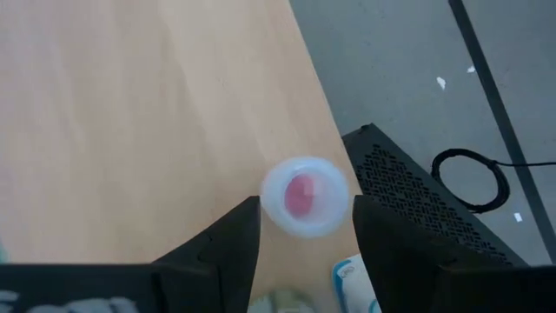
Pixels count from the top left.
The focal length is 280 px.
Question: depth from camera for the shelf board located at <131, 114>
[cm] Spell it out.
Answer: sixteen centimetres

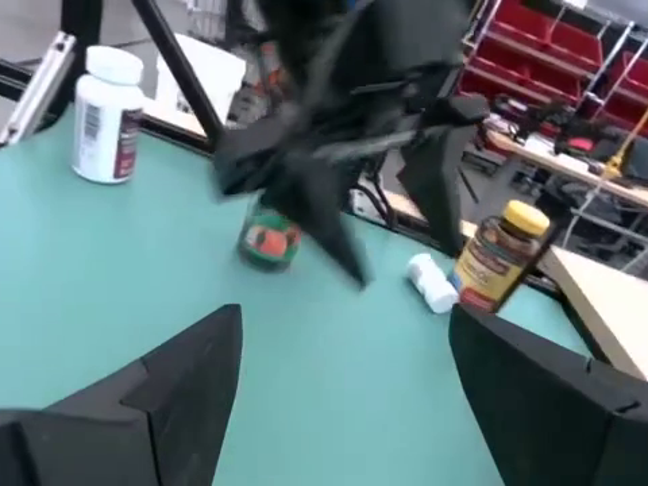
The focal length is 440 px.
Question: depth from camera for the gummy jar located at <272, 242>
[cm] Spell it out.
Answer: forty-two centimetres

